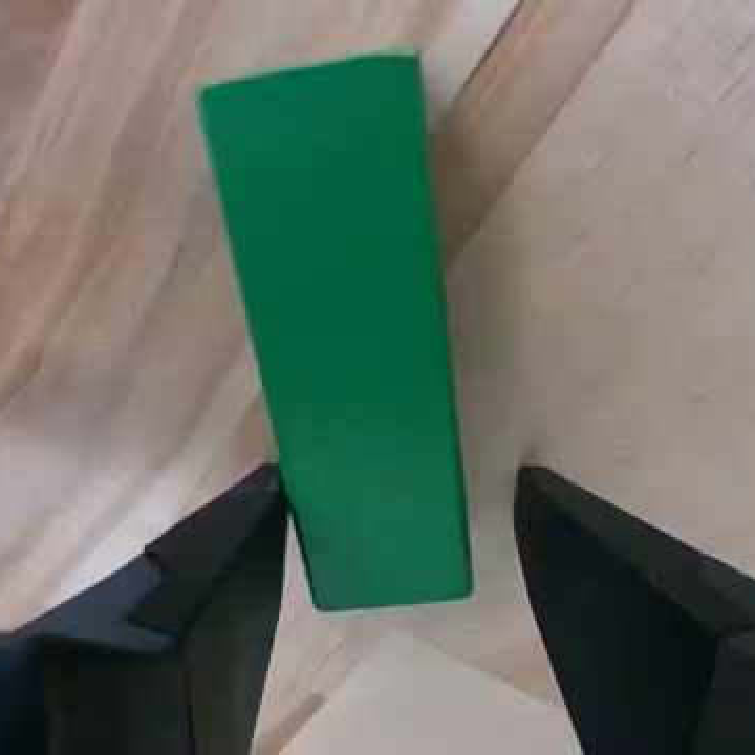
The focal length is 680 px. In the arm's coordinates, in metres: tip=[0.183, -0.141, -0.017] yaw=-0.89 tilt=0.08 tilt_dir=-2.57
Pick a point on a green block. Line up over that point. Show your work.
Green block: pixel (315, 128)
Spot straight below the gripper: (413, 502)
Offset right in the image ≈ -0.014 m
Offset up in the image ≈ 0.058 m
Image right, in the arm's axes = (cos(yaw), sin(yaw)) = (cos(-0.89), sin(-0.89)) = (0.629, -0.777)
Image up, in the arm's axes = (-sin(yaw), cos(yaw)) = (0.777, 0.629)
Move = offset right · image right + offset up · image up = -0.014 · (0.629, -0.777) + 0.058 · (0.777, 0.629) = (0.036, 0.047) m
New position = tip + move = (0.183, -0.141) + (0.036, 0.047) = (0.219, -0.094) m
Distance to move = √(0.036² + 0.047²) = 0.059 m
Lined up before moving (within 0.02 m)? 0.059 ≥ 0.02, so no
